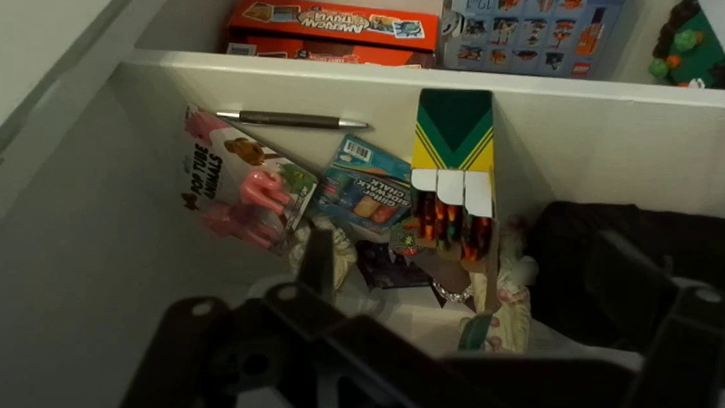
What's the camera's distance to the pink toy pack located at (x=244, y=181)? 48.4 cm.
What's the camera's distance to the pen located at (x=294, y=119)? 41.7 cm.
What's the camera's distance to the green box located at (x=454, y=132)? 34.4 cm.
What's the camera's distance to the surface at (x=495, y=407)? 7.2 cm.
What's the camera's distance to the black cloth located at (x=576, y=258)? 43.6 cm.
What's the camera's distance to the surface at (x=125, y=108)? 44.8 cm.
